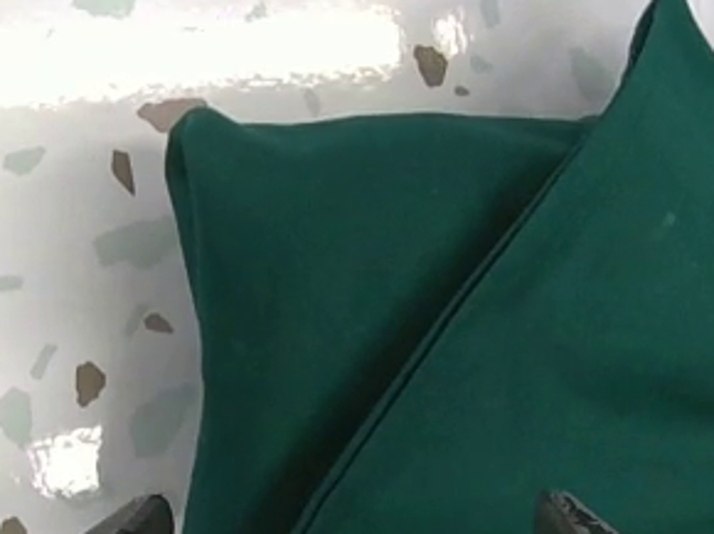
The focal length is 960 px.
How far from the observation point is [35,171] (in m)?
0.265

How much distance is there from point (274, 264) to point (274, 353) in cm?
2.0

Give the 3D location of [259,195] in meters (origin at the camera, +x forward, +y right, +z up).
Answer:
(0.223, -0.022, 0.016)

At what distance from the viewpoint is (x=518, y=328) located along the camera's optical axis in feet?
0.775

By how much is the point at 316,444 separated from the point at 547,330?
65 mm

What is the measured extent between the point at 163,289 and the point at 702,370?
153 mm

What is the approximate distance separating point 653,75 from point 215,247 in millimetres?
125

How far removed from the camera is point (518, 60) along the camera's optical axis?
0.322 metres

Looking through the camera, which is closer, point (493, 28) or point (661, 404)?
point (661, 404)

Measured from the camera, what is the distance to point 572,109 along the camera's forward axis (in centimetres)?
33.1

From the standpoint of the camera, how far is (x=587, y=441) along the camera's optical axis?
0.812 feet

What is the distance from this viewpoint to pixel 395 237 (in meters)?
0.229

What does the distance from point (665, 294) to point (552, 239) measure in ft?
0.125

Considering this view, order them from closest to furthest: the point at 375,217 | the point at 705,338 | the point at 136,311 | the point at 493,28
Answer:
1. the point at 375,217
2. the point at 705,338
3. the point at 136,311
4. the point at 493,28

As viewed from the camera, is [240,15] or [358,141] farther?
[240,15]

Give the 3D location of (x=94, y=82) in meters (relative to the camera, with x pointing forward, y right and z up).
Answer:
(0.270, -0.071, 0.050)

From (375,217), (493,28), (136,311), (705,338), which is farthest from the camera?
(493,28)

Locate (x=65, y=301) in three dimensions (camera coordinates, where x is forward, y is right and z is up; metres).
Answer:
(0.270, -0.081, -0.010)

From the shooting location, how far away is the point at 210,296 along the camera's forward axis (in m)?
0.219

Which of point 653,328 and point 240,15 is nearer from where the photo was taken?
point 653,328

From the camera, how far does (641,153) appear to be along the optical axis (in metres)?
0.247

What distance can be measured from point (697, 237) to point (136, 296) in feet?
0.514

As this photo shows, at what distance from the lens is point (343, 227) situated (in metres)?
0.227
